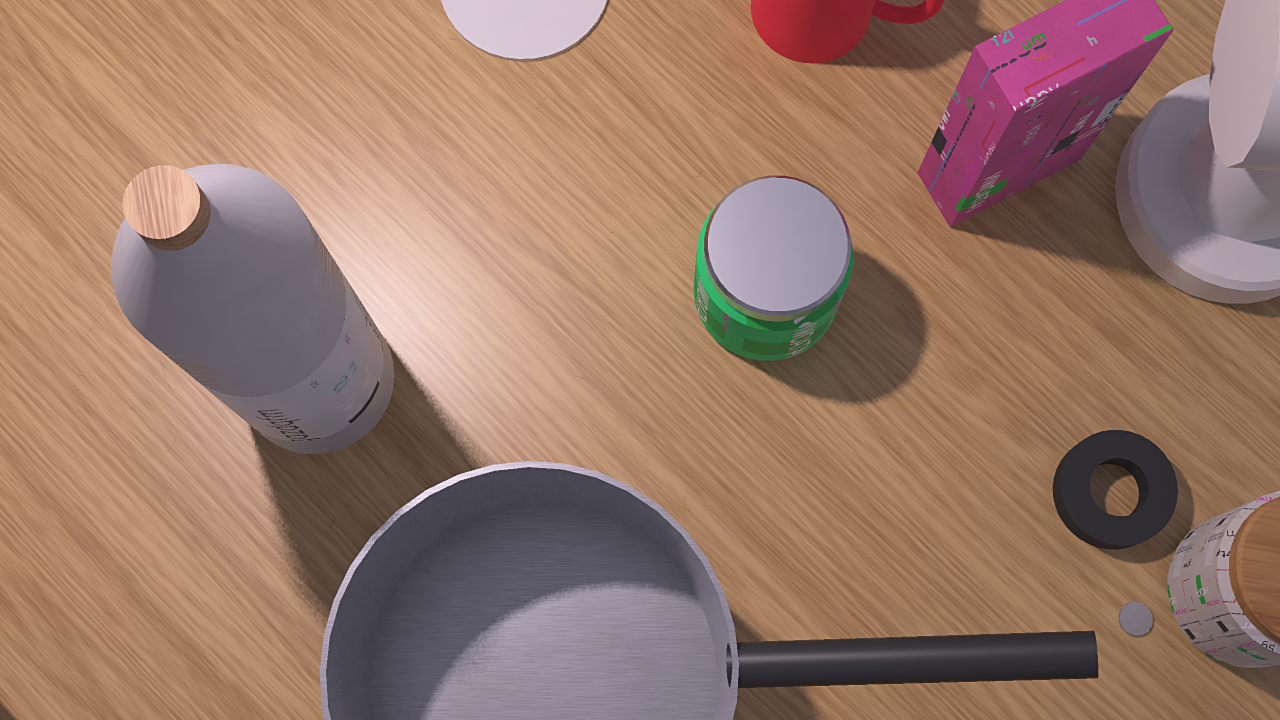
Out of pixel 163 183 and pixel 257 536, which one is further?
pixel 257 536

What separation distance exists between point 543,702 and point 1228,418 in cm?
41.3

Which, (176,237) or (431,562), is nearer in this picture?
(176,237)

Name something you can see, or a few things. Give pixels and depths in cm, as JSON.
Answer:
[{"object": "coin", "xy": [1135, 618], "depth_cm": 91.8}, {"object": "bottle", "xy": [250, 304], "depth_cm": 70.3}]

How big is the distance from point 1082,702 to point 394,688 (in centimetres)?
37.2

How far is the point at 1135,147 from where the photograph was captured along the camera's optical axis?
94.8 centimetres

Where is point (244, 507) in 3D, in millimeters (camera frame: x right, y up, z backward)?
(-220, -82, -938)

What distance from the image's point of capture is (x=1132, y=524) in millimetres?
913

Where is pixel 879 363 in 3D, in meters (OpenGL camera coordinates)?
(0.136, -0.002, -0.954)

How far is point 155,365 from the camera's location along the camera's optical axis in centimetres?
95.6

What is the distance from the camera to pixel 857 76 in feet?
3.261

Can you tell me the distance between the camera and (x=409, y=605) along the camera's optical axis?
3.020 ft

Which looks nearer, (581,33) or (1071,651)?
(1071,651)

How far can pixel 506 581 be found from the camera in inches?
36.34

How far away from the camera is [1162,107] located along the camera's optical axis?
0.951 m

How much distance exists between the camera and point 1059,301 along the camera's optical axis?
3.155 ft

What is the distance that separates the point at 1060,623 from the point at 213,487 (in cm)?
47.4
